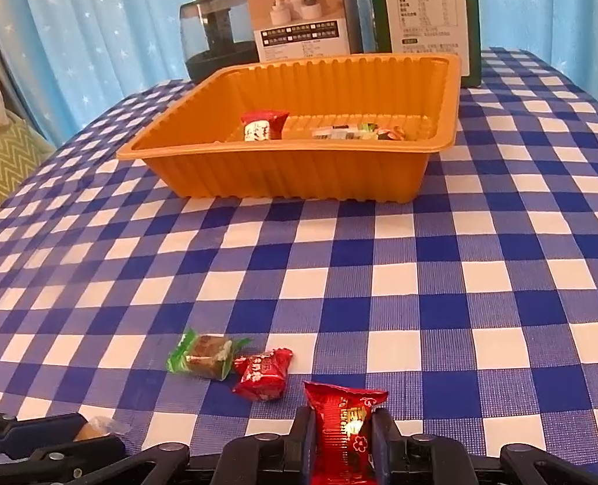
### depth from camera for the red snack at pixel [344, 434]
4.9 inches

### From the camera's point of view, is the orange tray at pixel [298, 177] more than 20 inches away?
no

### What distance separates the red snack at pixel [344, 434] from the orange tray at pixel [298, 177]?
9.0 inches

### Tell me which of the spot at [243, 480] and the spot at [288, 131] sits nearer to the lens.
the spot at [243, 480]

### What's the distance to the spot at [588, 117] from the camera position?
15.4 inches

